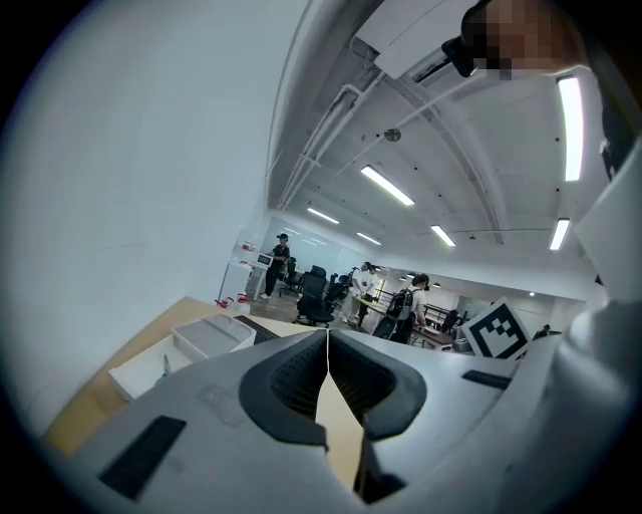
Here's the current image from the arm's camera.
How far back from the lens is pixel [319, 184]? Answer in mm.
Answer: about 4534 mm
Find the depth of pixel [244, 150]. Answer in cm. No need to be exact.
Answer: about 77 cm
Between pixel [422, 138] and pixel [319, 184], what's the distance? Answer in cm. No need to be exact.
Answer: about 327 cm
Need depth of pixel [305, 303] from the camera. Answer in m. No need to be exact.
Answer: about 2.30 m
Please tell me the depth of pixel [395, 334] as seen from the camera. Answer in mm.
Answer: about 1746 mm
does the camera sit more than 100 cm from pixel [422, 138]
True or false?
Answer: true
